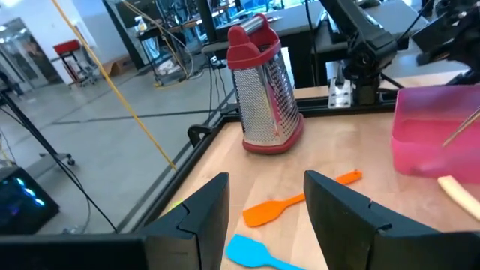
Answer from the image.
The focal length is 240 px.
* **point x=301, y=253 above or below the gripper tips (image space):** below
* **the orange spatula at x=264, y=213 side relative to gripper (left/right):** right
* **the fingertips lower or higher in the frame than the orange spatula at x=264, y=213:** higher
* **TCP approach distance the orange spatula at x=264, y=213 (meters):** 0.226
